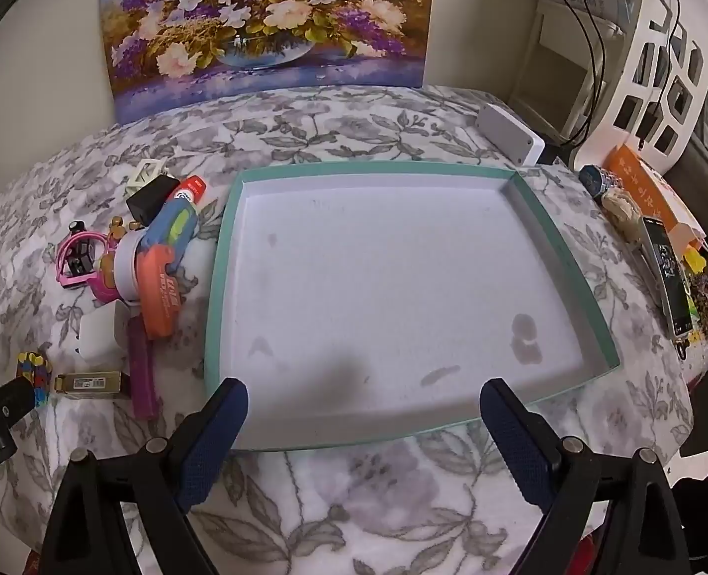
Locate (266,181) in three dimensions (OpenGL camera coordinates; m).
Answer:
(-0.081, 0.099, -0.263)

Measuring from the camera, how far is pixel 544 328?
8.34 inches

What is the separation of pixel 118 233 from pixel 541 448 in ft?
0.93

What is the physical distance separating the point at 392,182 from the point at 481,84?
48.4 centimetres

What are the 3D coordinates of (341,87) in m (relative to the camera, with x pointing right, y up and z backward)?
(-0.023, 0.342, -0.441)

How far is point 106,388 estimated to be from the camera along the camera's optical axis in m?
0.15

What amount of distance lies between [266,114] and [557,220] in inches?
16.07

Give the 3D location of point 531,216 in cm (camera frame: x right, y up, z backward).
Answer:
(18.1, 7.4, -26.9)

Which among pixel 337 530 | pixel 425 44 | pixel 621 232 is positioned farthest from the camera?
pixel 425 44

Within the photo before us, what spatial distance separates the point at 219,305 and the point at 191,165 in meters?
0.22

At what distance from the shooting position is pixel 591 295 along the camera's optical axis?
0.20 metres

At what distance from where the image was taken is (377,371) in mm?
189

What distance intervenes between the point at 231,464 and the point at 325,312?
12.0cm

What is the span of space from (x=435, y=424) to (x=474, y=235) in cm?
17.0

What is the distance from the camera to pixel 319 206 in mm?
268

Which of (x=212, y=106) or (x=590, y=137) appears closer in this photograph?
(x=590, y=137)

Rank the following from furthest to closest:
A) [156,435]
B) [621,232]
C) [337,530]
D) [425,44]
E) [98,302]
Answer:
[425,44] → [621,232] → [98,302] → [156,435] → [337,530]

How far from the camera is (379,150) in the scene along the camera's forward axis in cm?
33.0

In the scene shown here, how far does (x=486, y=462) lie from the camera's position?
157mm

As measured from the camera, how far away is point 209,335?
0.555 feet

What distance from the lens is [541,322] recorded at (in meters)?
0.21

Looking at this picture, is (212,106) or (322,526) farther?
(212,106)
